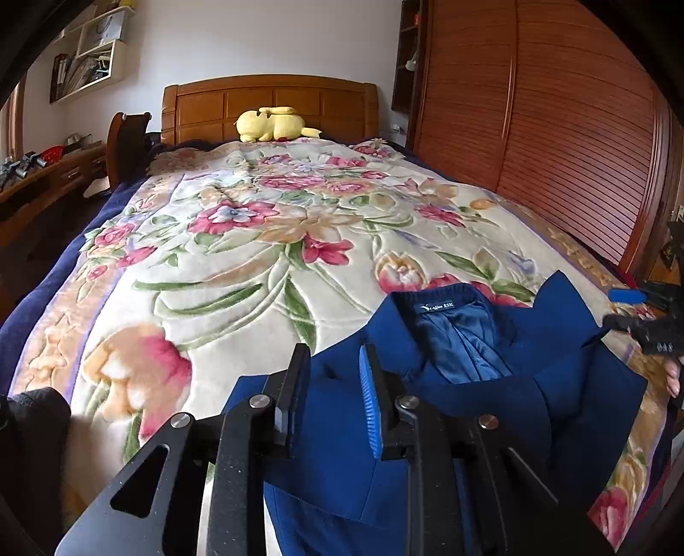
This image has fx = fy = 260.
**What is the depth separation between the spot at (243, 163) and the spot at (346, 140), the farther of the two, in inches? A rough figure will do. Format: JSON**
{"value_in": 22}

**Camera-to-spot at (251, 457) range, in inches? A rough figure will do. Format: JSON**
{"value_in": 2}

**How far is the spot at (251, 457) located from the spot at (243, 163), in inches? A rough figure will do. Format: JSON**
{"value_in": 46}

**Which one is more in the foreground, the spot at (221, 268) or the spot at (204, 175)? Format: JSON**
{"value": "spot at (221, 268)"}

